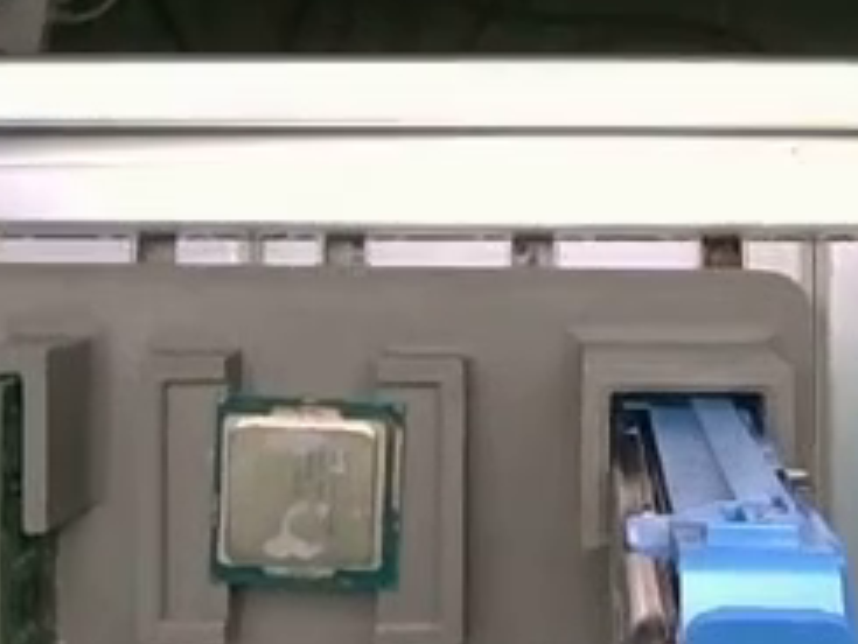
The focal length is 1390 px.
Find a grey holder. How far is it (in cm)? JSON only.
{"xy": [520, 323], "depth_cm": 28.3}
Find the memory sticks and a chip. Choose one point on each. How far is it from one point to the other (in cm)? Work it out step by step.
Memory sticks: pixel (22, 624), depth ≈ 26.6 cm
Chip: pixel (309, 491), depth ≈ 27.1 cm
Difference across the image ≈ 6.0 cm
Depth difference = 27.1 - 26.6 = 0.5 cm
Straight-line distance = √(difference across the image² + depth difference²) = √(6.0² + 0.5²) = 6.0 cm
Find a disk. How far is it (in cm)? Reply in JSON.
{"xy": [719, 484], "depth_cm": 19.0}
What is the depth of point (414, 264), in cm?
29.0
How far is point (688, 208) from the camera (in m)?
0.29
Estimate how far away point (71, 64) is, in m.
0.29
